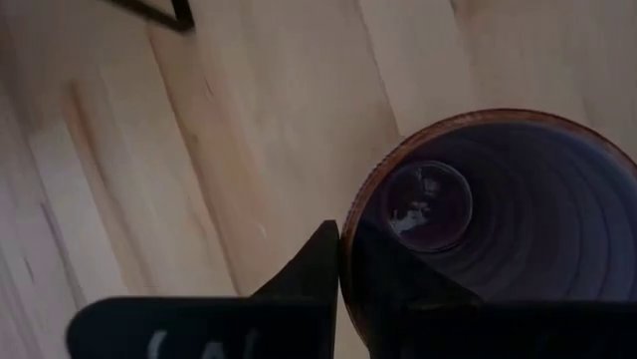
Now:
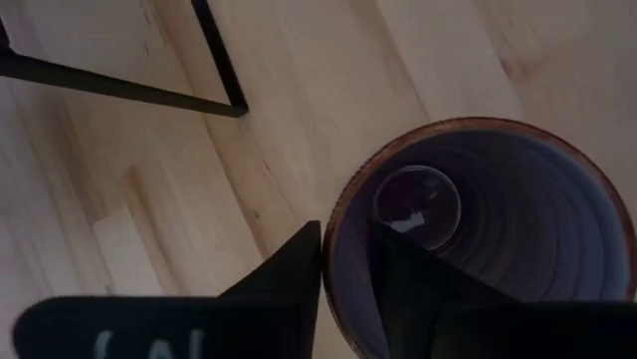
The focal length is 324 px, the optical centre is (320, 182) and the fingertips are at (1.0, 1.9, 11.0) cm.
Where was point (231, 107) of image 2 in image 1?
[174, 19]
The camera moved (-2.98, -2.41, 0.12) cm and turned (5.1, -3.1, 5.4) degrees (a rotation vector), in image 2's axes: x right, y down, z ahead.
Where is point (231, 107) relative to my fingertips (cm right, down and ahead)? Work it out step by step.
Match in image 1: (174, 19)
Lens distortion: small
Without the rotation = (174, 19) rotated by (-5.1, 3.1, -5.4) degrees = (187, 69)
Shift in x = 187 - 231 = -44 px
Pixels from centre = 187 - 320 = -133 px
Depth = (focal length * move right - pixels from centre * move ahead) / shift = (324 * (-2.98) - (-133) * 0.12) / (-44) = (-965.52 - (-15.96)) / (-44) = -949.56 / (-44) = 21.6 cm
Right of the camera = (x - centre x) * depth / focal length = (231 - 320) * 21.6 / 324 = -5.9 cm
Down from the camera = (y - centre y) * depth / focal length = (107 - 182) * 21.6 / 324 = -5.0 cm
From the fingertips = (right, down, depth) - fingertips = (-5.9, -5.0, 21.6) - (1.0, 1.9, 11.0) = (-6.9, -6.9, 10.6) cm
Between the fingers? no
